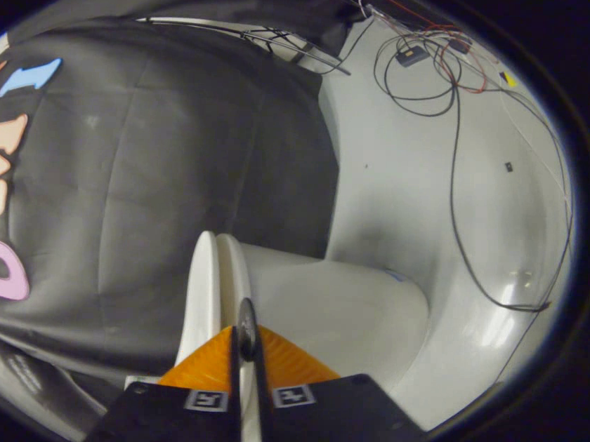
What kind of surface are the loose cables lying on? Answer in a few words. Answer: A smooth, pale, slightly shiny surface
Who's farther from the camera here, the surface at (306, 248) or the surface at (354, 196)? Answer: the surface at (306, 248)
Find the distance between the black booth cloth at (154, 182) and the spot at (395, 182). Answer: 19.8 inches
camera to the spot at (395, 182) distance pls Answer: 13.9 inches
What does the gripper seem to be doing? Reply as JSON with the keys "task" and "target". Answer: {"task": "gripping or moving a hinged-looking flat part", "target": "white toilet-like object with upright rounded panels"}
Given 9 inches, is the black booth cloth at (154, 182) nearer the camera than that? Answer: no
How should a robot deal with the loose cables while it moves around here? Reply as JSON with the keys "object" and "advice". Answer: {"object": "loose cables", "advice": "Keep clear of them so they don't get snagged, pulled or run over."}
